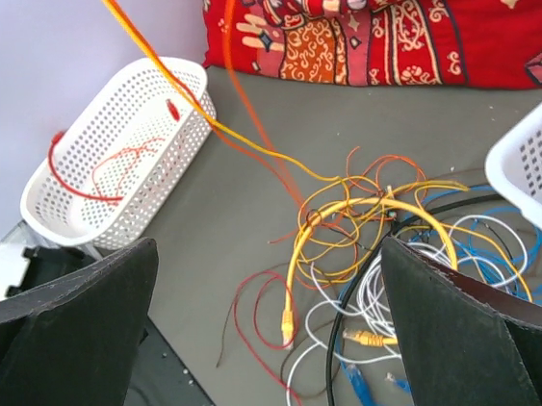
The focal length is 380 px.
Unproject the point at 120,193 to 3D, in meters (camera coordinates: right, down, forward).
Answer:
(-0.265, -0.016, 0.669)

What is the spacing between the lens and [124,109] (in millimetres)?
734

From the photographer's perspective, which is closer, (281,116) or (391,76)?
(391,76)

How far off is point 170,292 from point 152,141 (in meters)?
0.305

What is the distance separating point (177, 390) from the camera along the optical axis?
46.2cm

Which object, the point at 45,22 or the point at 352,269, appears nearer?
the point at 352,269

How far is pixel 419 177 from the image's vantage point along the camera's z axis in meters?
0.481

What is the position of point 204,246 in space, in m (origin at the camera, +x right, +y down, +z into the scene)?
(-0.097, 0.064, 0.553)

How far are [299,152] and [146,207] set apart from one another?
0.817ft

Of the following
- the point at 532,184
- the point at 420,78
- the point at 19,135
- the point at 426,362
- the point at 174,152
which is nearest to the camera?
the point at 426,362

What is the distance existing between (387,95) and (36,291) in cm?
55.5

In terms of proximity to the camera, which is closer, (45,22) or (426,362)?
(426,362)

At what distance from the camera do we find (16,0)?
57.1cm

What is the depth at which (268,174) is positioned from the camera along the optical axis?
57.4cm

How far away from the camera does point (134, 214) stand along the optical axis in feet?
1.849

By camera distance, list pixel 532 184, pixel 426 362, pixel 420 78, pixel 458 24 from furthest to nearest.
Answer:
pixel 420 78 > pixel 458 24 > pixel 532 184 > pixel 426 362

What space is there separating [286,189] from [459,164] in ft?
0.761

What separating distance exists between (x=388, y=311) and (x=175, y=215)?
35.2 cm

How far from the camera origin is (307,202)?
0.524m

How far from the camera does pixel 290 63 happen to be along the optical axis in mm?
640

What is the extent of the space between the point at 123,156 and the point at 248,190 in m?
0.293

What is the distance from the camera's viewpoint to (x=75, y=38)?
2.128 ft

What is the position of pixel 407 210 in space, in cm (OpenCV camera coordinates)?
(16.7, 0.9, 45.9)
